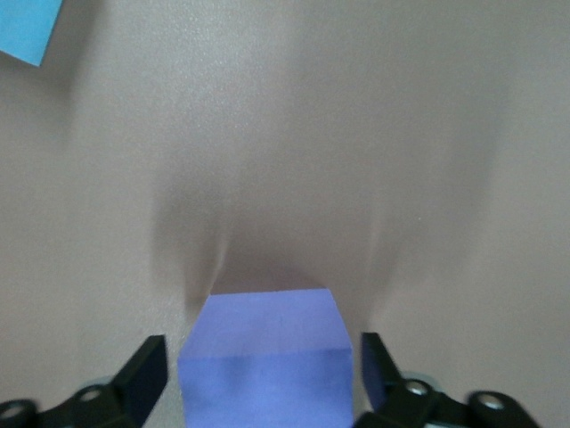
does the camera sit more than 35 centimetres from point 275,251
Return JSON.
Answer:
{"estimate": false}
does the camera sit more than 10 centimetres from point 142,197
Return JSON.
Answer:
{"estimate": true}
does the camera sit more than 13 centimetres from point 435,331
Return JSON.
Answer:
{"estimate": true}
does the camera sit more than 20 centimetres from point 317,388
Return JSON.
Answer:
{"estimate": false}
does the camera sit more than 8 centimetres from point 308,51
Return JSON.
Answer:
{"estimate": true}
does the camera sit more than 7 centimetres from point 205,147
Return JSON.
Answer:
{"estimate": true}
